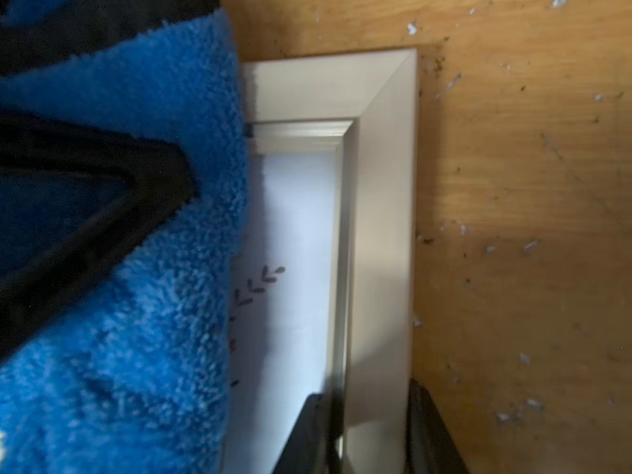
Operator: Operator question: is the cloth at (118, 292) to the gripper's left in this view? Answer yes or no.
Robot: yes
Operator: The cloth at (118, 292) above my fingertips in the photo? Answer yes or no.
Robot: yes
